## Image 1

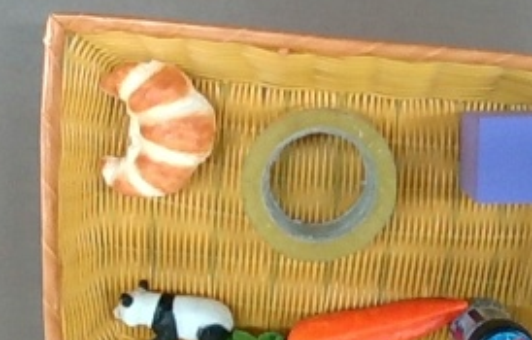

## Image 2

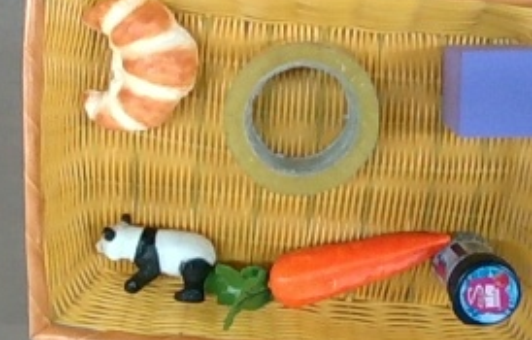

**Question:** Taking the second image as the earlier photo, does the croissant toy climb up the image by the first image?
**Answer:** no

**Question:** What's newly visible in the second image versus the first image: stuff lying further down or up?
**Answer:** down

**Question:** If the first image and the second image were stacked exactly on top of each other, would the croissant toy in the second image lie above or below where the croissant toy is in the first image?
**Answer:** above

